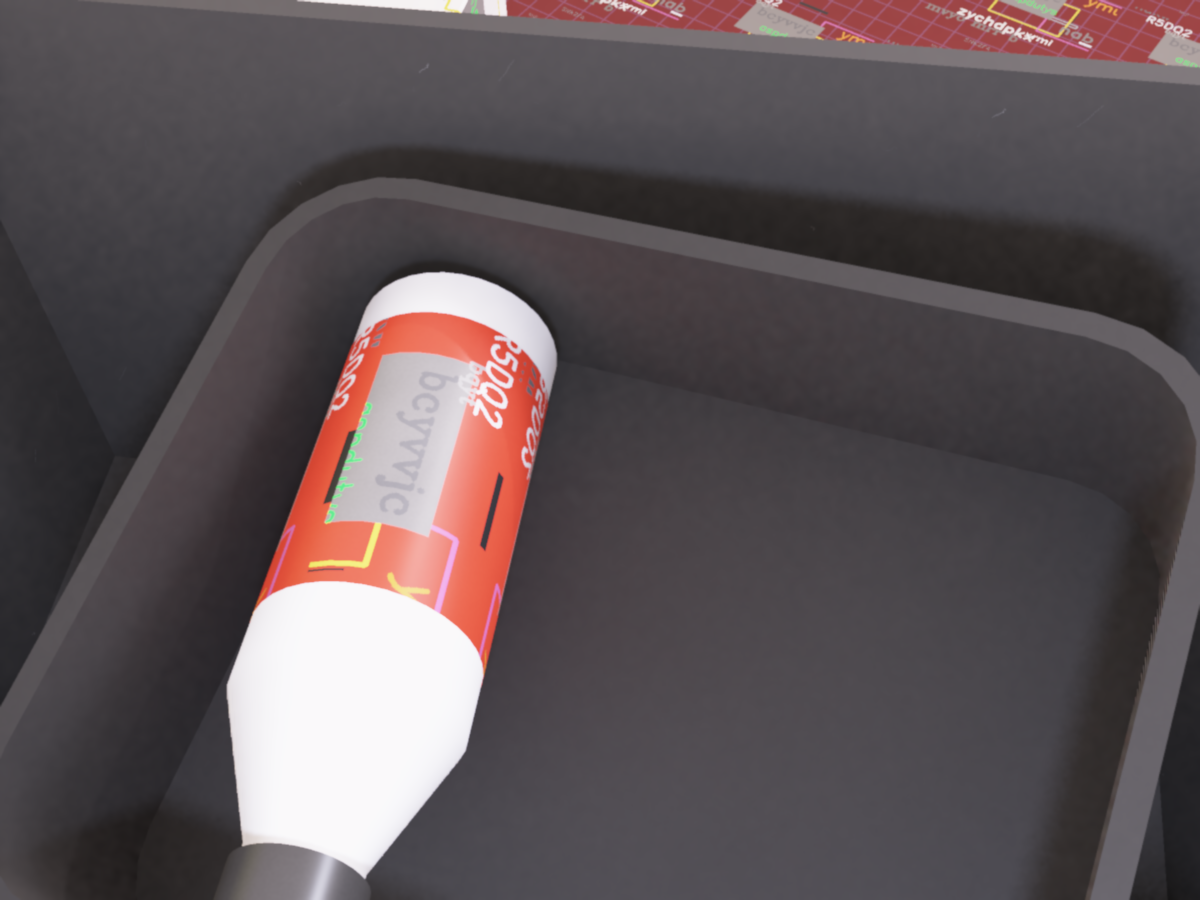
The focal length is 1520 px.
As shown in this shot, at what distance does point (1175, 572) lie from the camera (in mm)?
299

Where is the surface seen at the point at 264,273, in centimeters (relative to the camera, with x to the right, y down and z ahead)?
(-8.5, -4.5, 38.5)

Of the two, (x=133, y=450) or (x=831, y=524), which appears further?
(x=133, y=450)

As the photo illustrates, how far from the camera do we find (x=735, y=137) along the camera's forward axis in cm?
41.1

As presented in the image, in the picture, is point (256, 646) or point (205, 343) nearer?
point (256, 646)

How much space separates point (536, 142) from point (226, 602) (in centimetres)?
15.1

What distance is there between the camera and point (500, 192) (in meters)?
0.44

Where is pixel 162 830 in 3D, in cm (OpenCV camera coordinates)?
(-11.3, 9.8, 39.4)

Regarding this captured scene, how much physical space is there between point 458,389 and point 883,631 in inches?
4.76

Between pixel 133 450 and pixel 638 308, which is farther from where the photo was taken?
pixel 133 450

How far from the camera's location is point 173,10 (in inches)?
15.94

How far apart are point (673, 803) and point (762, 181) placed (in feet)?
0.56

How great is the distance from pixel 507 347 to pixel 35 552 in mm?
236

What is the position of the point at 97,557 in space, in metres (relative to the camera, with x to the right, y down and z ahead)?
(-0.117, 0.025, 0.354)

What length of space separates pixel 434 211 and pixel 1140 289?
202 mm

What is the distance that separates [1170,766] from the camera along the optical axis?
0.49 metres

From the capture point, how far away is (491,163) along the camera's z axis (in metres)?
0.43

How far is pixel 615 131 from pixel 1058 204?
122 millimetres

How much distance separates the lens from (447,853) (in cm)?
37.5

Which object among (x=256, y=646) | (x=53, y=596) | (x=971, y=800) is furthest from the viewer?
(x=53, y=596)

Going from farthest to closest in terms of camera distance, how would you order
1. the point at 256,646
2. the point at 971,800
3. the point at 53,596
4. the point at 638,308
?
1. the point at 53,596
2. the point at 638,308
3. the point at 971,800
4. the point at 256,646

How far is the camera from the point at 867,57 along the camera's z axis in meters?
0.38

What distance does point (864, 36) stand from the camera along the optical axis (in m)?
2.14
